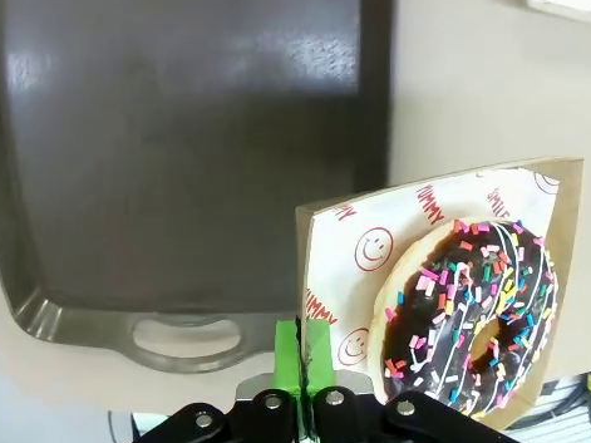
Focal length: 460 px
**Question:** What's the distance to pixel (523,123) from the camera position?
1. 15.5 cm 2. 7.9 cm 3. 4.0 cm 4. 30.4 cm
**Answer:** 4

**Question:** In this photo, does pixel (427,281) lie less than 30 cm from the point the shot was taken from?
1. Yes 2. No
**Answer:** 1

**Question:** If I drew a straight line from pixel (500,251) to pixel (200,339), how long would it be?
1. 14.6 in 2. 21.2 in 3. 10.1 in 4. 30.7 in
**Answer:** 3

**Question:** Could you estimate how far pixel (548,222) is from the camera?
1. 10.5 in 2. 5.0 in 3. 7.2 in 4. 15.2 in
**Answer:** 3

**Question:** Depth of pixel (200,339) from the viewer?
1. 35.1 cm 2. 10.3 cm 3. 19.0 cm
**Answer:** 1

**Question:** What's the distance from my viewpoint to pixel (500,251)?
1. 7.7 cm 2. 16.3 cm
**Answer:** 2

